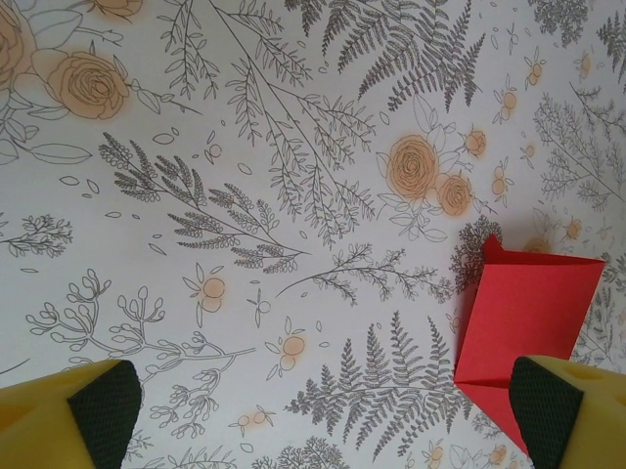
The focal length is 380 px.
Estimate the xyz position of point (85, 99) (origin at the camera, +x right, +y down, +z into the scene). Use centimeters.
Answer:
(-9.6, -5.7, 15.7)

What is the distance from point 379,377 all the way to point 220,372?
0.343ft

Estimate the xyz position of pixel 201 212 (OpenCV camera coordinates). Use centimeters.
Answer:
(-5.6, -1.1, 18.4)

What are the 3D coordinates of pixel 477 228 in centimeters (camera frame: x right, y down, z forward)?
(11.5, -0.5, 27.0)

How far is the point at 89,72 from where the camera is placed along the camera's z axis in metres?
0.157

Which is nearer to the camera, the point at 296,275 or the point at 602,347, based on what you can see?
the point at 296,275

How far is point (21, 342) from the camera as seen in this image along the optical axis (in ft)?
0.517

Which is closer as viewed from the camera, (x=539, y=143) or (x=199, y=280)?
(x=199, y=280)

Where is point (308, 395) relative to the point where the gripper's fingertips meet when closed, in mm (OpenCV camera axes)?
(-6, 60, 130)

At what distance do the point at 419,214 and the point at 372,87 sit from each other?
0.084m

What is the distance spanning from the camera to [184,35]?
171 millimetres

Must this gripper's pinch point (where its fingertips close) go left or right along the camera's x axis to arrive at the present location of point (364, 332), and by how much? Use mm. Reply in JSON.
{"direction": "right", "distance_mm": 28}

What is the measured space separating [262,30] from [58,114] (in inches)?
3.93

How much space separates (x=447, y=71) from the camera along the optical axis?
0.792 ft

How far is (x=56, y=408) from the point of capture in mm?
67

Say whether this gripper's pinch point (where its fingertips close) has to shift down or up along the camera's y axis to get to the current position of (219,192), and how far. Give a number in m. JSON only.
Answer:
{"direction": "up", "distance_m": 0.055}

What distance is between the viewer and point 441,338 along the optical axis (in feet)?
0.876

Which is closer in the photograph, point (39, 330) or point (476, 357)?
point (39, 330)

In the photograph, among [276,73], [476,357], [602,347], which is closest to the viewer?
[276,73]

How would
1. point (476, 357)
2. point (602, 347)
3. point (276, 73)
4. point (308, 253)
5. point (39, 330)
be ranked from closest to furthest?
1. point (39, 330)
2. point (276, 73)
3. point (308, 253)
4. point (476, 357)
5. point (602, 347)

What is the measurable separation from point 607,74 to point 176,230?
0.367m

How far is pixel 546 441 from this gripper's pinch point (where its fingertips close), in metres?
0.050

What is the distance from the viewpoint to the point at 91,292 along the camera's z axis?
167 millimetres

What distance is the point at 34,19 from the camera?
14.7 centimetres

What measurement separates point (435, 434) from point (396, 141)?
0.693 feet

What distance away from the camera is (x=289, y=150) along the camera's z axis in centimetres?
20.0

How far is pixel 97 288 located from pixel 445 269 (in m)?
0.208
